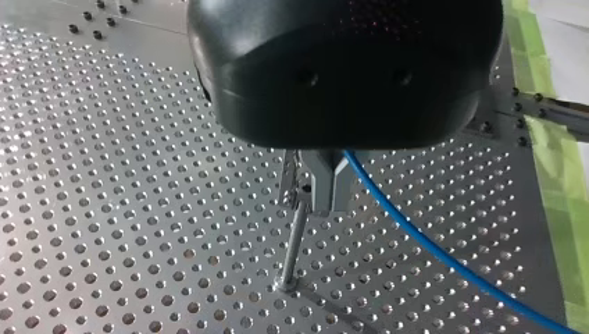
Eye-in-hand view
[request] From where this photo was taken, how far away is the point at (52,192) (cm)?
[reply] 35.7 cm
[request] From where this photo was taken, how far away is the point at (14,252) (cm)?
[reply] 32.0 cm
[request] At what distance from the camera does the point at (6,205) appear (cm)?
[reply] 34.4 cm
